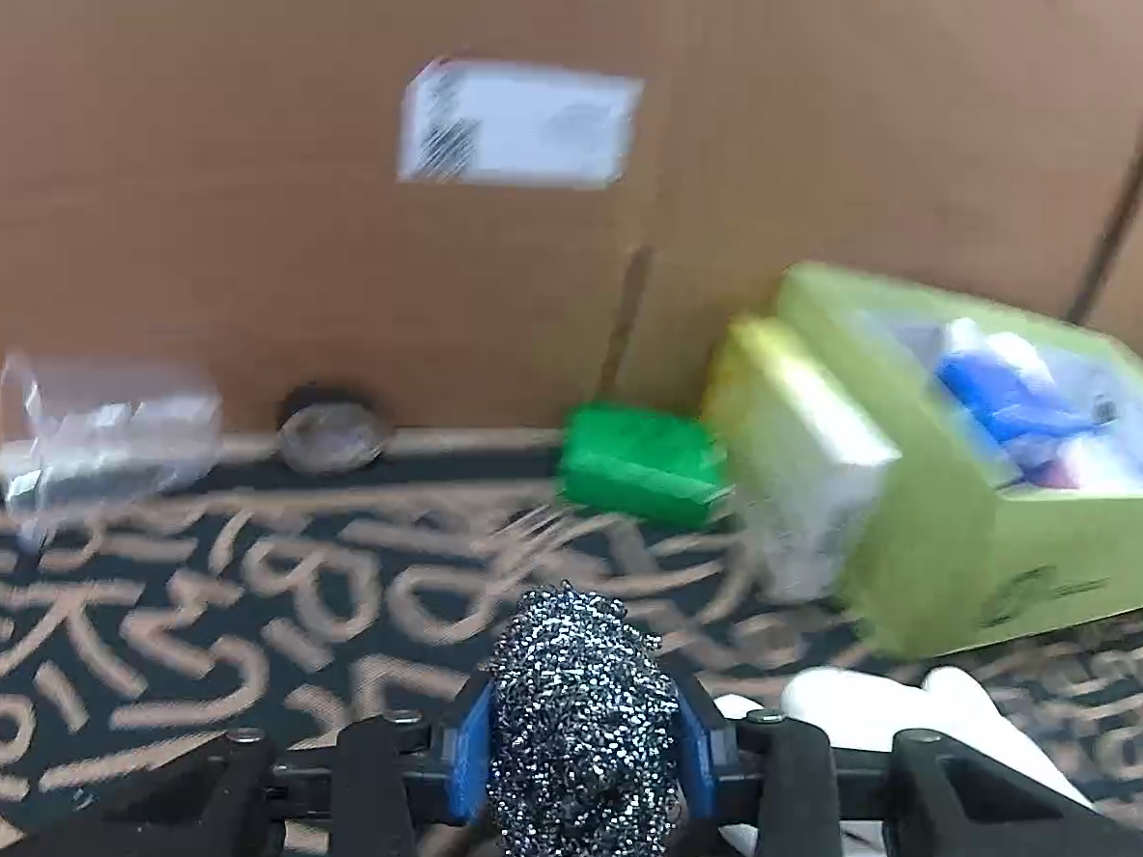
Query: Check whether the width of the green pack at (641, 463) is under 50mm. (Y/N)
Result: N.
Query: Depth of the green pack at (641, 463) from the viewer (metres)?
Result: 0.292
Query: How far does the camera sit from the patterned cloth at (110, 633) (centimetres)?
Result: 18.5
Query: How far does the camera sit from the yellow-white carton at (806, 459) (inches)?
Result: 10.6
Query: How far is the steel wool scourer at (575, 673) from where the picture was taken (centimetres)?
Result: 12.8
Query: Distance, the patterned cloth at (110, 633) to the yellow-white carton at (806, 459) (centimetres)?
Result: 25.9
